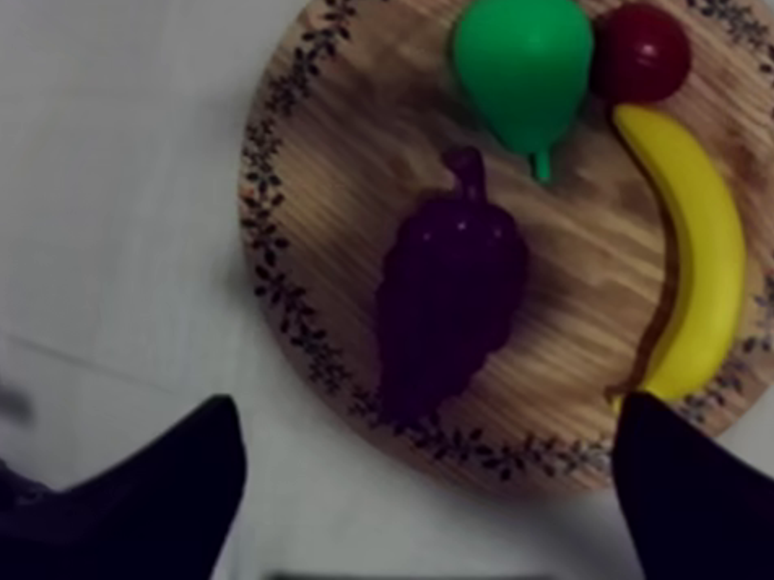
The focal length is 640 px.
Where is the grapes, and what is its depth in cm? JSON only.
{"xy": [451, 302], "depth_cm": 27.0}
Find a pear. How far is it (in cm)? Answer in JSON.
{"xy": [521, 52], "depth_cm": 24.8}
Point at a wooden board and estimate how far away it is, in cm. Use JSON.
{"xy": [330, 122], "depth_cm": 30.8}
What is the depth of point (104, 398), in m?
0.35
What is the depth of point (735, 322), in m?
0.26
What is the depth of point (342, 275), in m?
0.31
